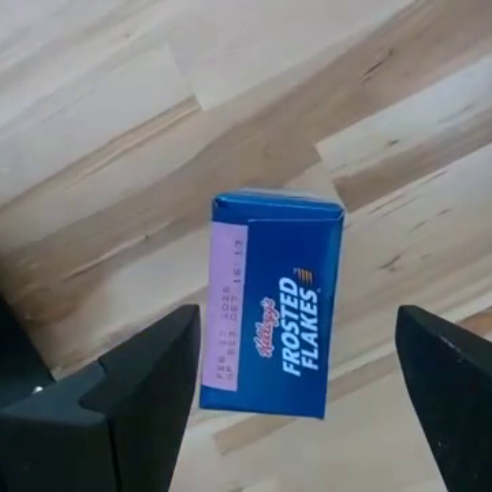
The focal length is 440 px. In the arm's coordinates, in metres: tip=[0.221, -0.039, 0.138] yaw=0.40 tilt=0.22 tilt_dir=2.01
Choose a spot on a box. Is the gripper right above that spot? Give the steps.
Box: at (278, 230)
Where the gripper would land: (296, 295)
Offset right in the picture ≈ -0.006 m
Offset up in the picture ≈ 0.022 m
Picture right, in the arm's axes = (cos(yaw), sin(yaw)) = (cos(0.40), sin(0.40)) = (0.921, 0.389)
Picture up, in the arm's axes = (-sin(yaw), cos(yaw)) = (-0.389, 0.921)
Move = offset right × picture right + offset up × picture up = -0.006 × (0.921, 0.389) + 0.022 × (-0.389, 0.921) = (-0.014, 0.018) m
Goal = tip + move = (0.221, -0.039) + (-0.014, 0.018) = (0.207, -0.021) m
Length of the move = √((-0.014)² + 0.018²) = 0.023 m
Lined up (within 0.02 m)? 0.023 ≥ 0.02, so no
